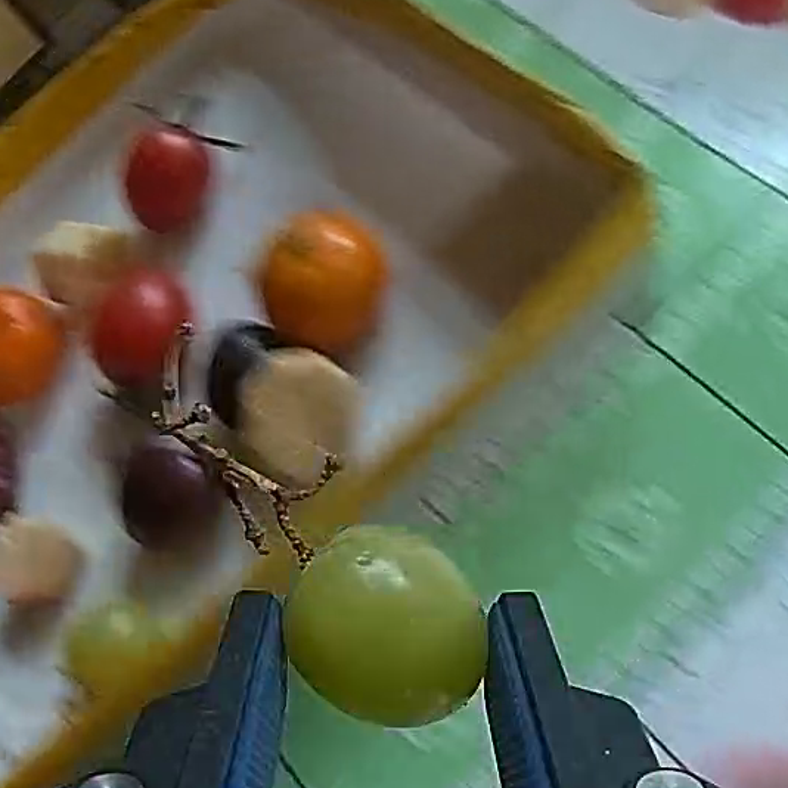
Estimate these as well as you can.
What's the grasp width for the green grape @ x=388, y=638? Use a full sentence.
The real width of the green grape @ x=388, y=638 is roughly 2.7cm.

